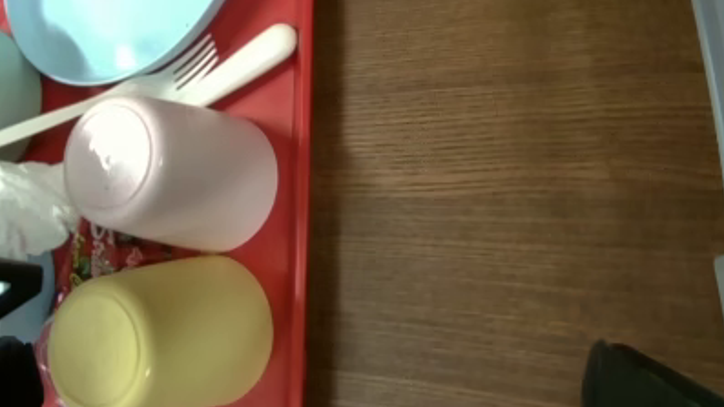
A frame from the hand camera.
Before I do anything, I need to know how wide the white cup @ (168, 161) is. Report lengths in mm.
62 millimeters wide.
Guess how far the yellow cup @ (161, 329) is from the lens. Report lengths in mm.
It's 230 millimeters away.
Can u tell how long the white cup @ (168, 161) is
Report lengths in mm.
About 99 millimeters.
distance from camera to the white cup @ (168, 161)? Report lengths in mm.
I'd say 237 millimeters.
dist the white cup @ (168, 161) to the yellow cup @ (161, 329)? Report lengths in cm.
About 6.6 centimeters.
